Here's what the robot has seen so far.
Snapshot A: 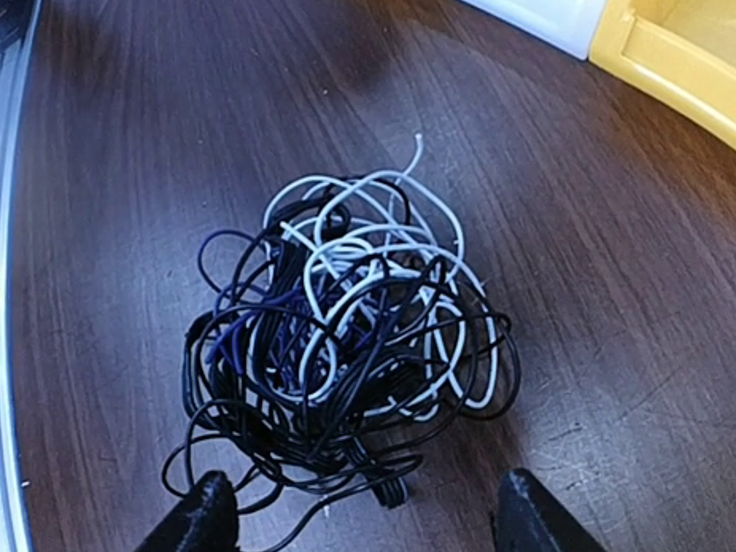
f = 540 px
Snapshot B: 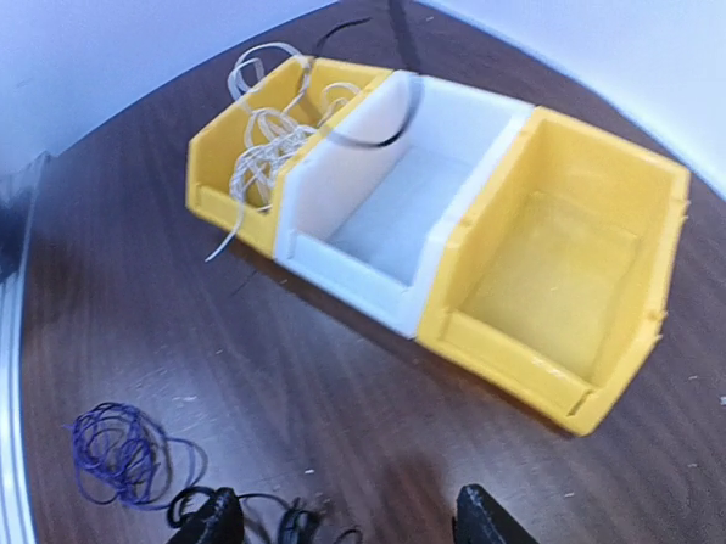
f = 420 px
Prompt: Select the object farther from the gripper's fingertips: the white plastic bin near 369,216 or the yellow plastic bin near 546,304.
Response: white plastic bin

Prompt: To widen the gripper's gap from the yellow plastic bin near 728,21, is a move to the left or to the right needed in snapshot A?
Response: left

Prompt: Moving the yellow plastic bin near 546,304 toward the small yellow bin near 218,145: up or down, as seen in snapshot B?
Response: up

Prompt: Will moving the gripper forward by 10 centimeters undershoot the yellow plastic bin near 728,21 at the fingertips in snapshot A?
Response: yes

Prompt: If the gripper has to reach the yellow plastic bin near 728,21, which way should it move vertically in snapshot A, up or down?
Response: up

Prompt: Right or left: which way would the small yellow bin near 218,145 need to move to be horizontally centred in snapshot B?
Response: right

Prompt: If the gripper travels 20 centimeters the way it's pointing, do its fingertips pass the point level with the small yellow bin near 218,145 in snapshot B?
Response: no

